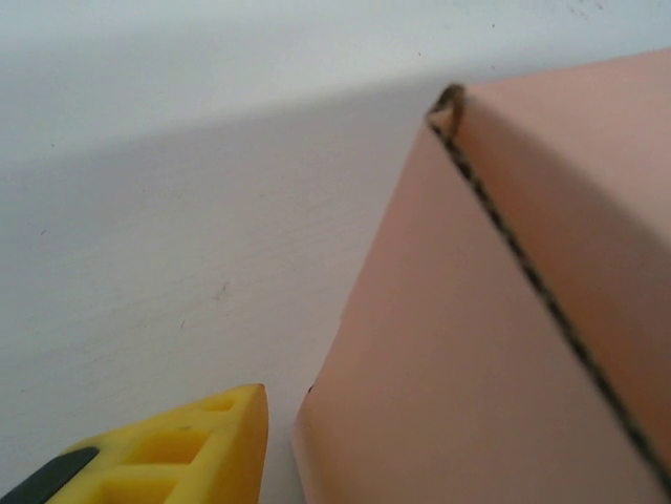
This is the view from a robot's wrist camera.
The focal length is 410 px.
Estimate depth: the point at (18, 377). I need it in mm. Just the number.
102

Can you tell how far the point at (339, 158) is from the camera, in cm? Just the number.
15

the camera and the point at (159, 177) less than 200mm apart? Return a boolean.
true

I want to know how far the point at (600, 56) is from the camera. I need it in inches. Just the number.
9

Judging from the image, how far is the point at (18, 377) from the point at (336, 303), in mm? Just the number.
86

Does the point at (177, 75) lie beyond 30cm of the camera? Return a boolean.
false

